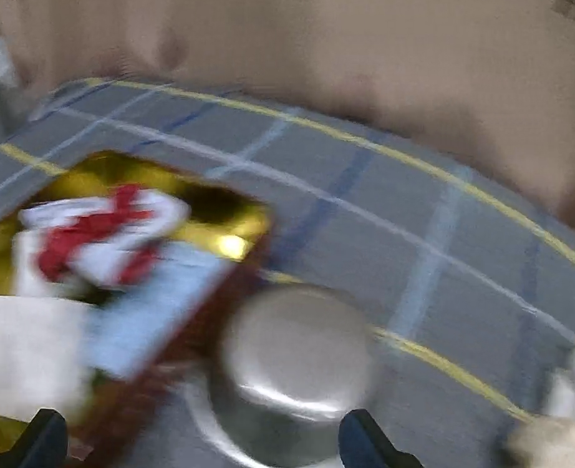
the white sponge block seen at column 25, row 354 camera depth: 6.3 in
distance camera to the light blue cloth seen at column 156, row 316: 7.9 in
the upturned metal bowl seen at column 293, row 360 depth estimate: 7.5 in
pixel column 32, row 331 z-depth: 6.5 in
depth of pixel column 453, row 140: 15.9 in
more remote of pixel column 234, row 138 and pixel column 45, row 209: pixel column 234, row 138
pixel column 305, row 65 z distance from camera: 17.0 in
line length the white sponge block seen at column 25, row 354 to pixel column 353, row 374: 7.0 in
